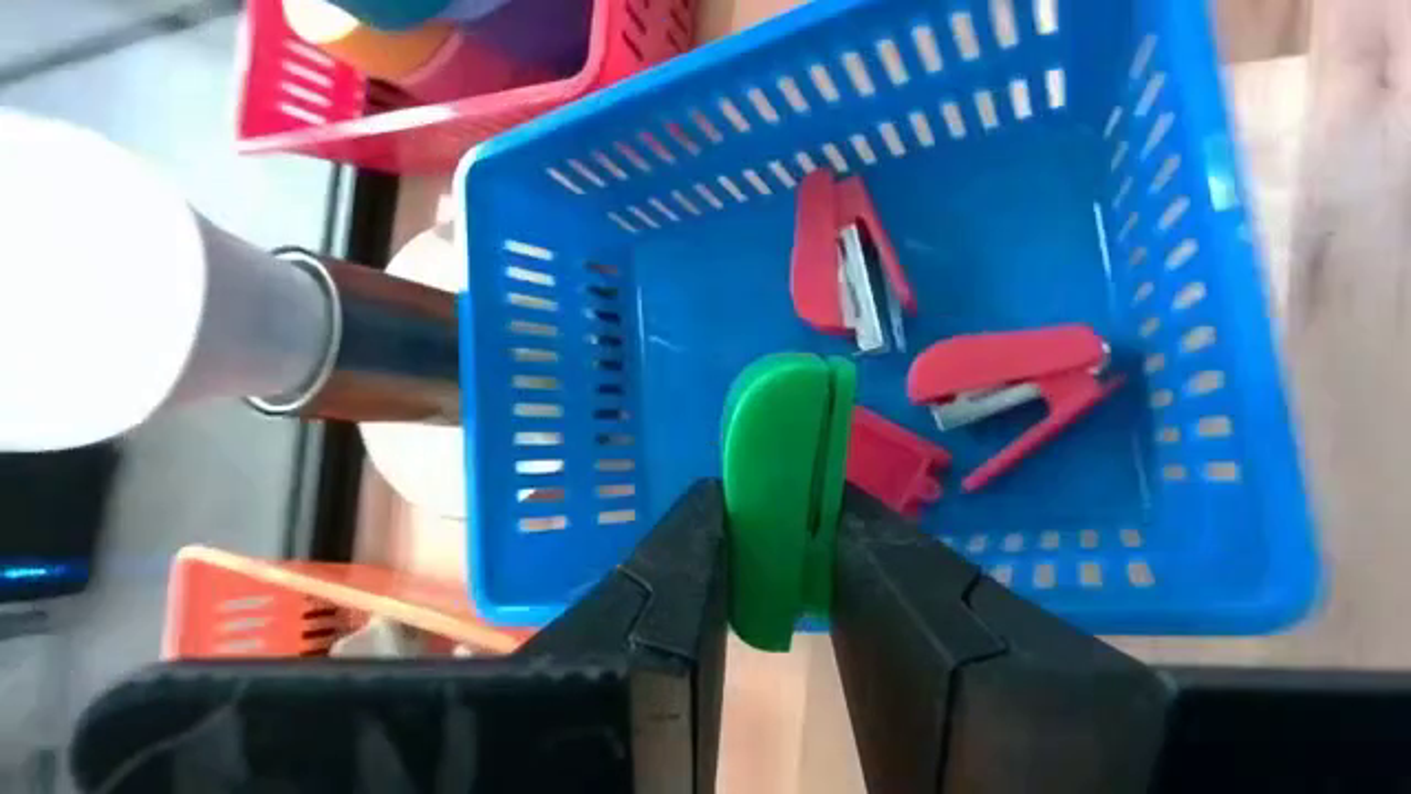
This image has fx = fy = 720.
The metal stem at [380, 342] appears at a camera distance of 16.8 cm.
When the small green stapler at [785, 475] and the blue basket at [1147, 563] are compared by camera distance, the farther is the blue basket.
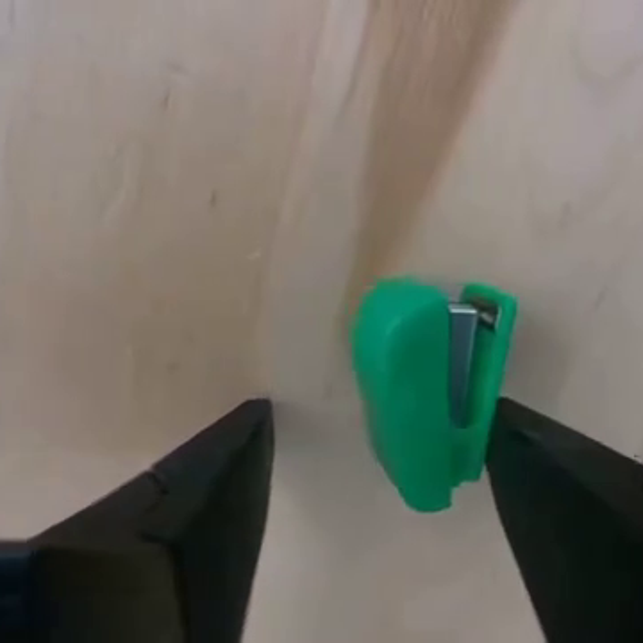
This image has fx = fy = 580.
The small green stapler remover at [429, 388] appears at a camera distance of 8.6 cm.
